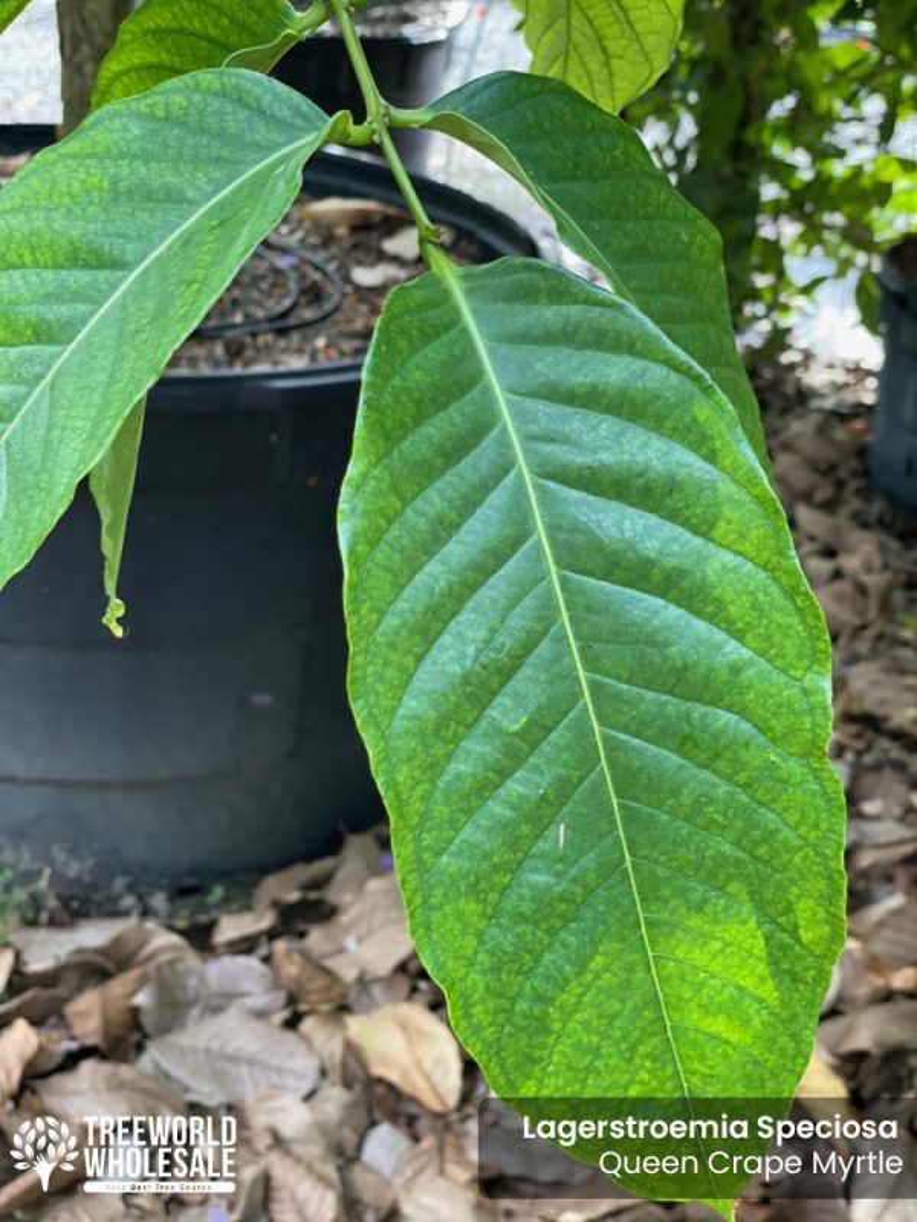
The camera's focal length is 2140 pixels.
(1) Width across the dried brown leaf on ground seen at (233,1059), please.
Solution: I'd put it at 0.2 ft.
(2) How far away from the viewer does the dried brown leaf on ground seen at (233,1059) sit?
Solution: It's roughly 5.2 ft from the lens.
(3) Could you tell me how long the dried brown leaf on ground seen at (233,1059) is in the real world?
Solution: I'd say 0.4 ft.
